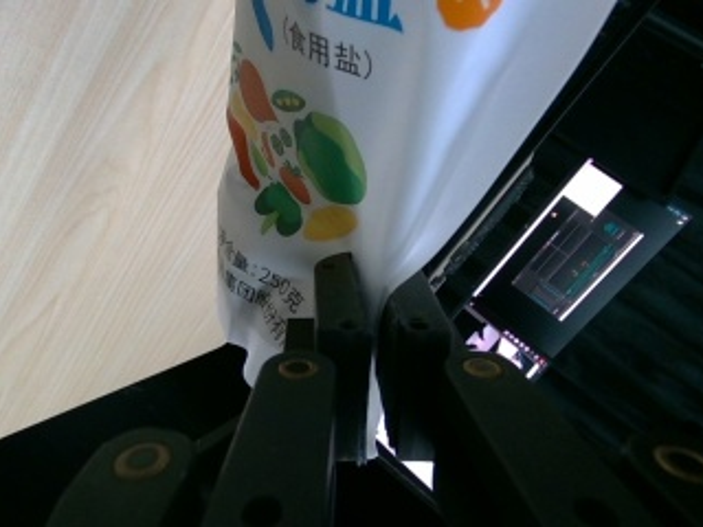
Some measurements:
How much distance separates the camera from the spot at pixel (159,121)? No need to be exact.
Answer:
It's 0.3 m away.
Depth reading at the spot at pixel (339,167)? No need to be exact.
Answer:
It's about 0.1 m away.
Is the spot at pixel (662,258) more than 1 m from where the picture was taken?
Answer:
Yes.
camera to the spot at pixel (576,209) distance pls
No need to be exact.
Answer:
That's 1.5 m.
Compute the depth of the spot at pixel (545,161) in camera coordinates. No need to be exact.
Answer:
That's 1.5 m.
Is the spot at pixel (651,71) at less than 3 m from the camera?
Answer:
Yes.
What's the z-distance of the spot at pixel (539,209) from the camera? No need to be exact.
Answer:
The depth is 1.5 m.
